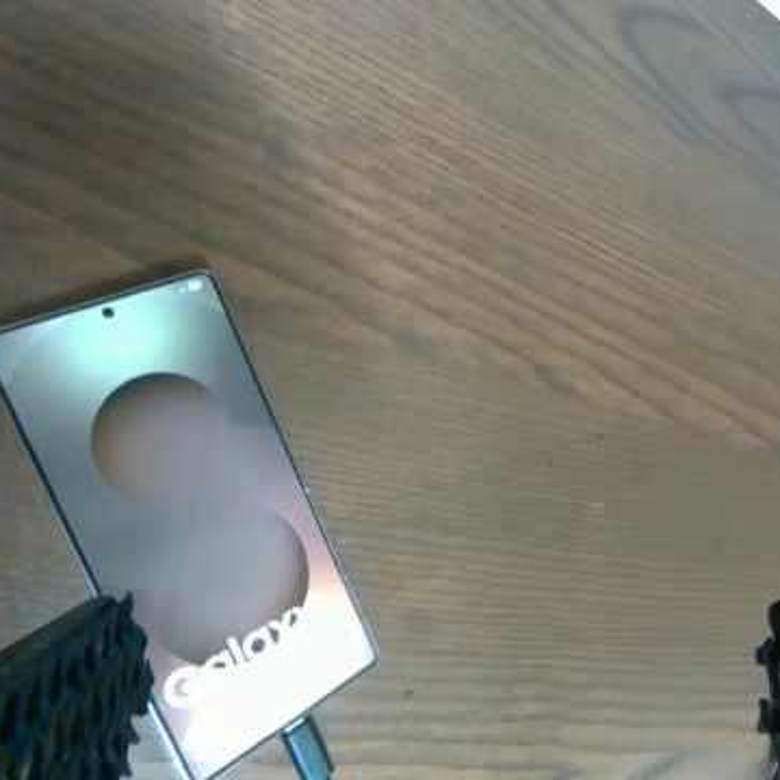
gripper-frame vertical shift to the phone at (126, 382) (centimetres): down by 2.9
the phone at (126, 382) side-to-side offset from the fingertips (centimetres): left by 11.5
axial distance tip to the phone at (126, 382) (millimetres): 142
